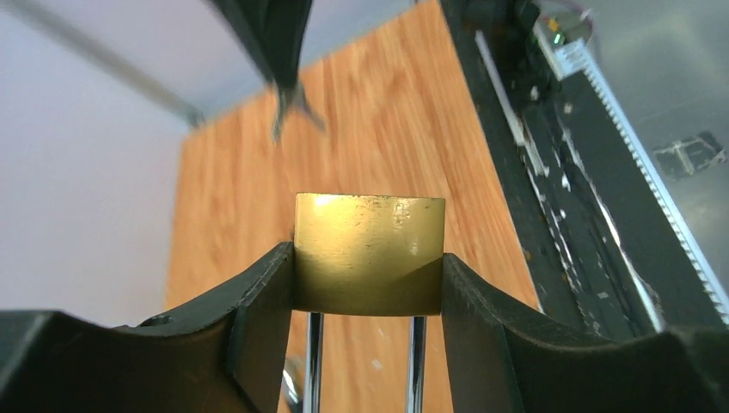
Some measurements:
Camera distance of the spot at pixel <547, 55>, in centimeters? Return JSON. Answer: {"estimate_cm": 54.3}
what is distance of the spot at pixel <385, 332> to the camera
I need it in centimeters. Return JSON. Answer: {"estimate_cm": 51.7}
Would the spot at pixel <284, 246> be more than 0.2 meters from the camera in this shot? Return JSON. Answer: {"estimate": false}
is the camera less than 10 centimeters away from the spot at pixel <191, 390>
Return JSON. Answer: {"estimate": true}
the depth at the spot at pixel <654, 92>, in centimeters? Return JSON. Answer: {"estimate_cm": 45.6}
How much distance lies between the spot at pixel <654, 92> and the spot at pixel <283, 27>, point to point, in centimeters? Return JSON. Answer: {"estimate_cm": 47.6}
